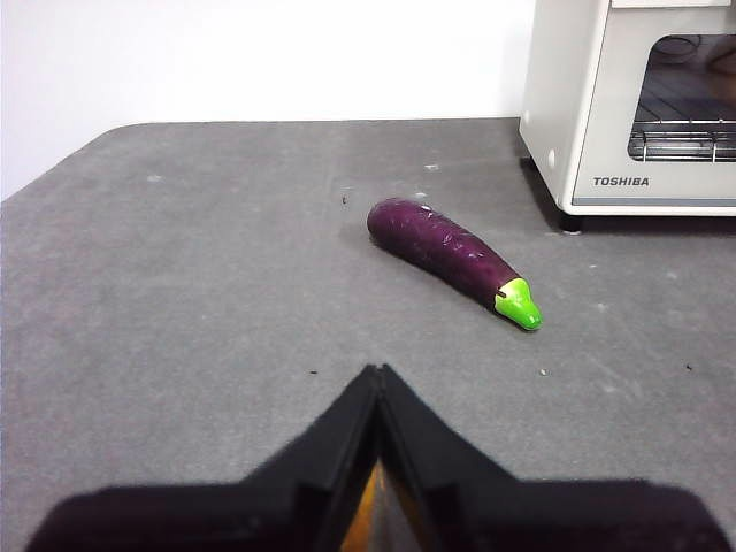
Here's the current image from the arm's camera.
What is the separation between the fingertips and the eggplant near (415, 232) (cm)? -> 26.8
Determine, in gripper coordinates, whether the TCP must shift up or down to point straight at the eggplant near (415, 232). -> down
